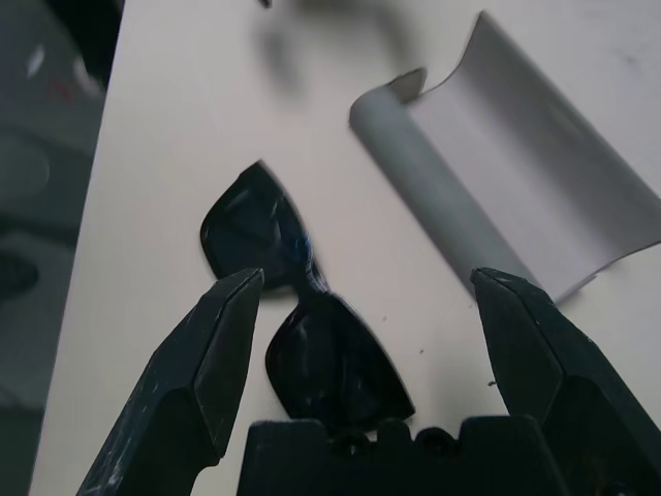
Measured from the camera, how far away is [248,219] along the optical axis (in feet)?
0.674

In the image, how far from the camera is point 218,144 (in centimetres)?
23.1

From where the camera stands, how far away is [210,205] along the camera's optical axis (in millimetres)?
217

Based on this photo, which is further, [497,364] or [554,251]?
[554,251]

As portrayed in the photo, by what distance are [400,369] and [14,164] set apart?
1.170ft

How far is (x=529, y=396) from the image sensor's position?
0.290 ft

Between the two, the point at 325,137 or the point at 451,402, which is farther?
the point at 325,137

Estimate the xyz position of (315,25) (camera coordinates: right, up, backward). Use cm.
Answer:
(-0.7, 15.2, -27.5)

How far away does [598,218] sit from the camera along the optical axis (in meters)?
0.221

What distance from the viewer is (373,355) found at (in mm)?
181

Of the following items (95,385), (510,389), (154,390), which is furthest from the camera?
(95,385)

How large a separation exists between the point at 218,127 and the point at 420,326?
0.158 m

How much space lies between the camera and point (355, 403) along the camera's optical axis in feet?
0.578

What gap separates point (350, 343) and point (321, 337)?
0.013m

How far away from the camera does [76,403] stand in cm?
17.5

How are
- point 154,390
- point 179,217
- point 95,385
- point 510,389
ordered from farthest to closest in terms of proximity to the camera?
1. point 179,217
2. point 95,385
3. point 510,389
4. point 154,390

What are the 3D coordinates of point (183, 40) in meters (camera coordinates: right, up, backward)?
(-0.091, 0.132, -0.256)

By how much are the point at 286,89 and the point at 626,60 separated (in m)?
0.253

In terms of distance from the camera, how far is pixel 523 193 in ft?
0.791

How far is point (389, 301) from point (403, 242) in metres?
0.034

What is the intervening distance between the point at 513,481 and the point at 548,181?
0.737ft

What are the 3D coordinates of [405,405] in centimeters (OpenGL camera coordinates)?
(3.4, -6.8, -17.5)
